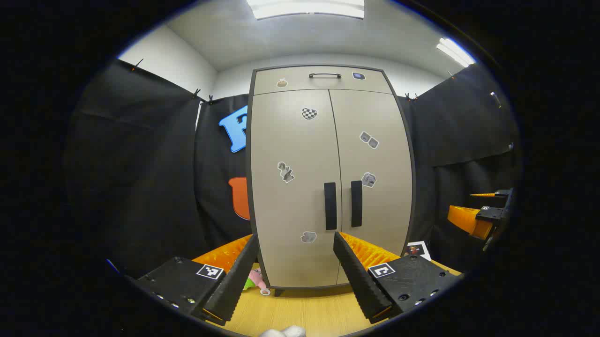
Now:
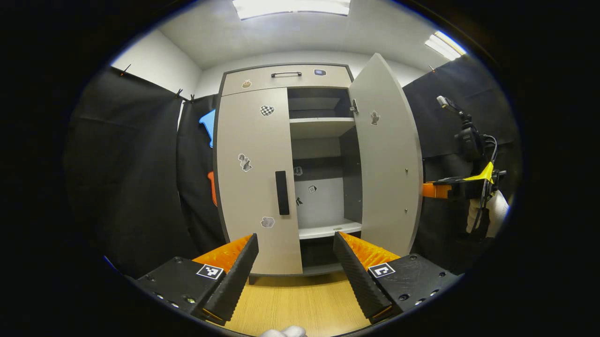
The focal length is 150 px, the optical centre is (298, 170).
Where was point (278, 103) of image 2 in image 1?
[320, 106]
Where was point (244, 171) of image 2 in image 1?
[285, 181]
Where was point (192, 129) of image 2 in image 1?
[211, 132]
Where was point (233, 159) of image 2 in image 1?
[272, 168]
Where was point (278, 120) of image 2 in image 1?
[322, 124]
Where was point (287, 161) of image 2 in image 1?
[335, 171]
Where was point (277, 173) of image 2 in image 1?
[326, 185]
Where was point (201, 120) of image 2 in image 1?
[221, 122]
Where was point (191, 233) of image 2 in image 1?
[208, 241]
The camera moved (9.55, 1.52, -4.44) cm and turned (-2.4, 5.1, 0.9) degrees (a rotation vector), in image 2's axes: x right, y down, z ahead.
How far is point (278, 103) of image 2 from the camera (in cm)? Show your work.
Same point in image 1: (320, 106)
Lens distortion: too large to triangulate
Estimated depth ~ 46.1 cm
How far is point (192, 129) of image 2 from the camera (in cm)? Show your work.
Same point in image 1: (211, 132)
Lens distortion: too large to triangulate
Estimated depth ~ 88.5 cm
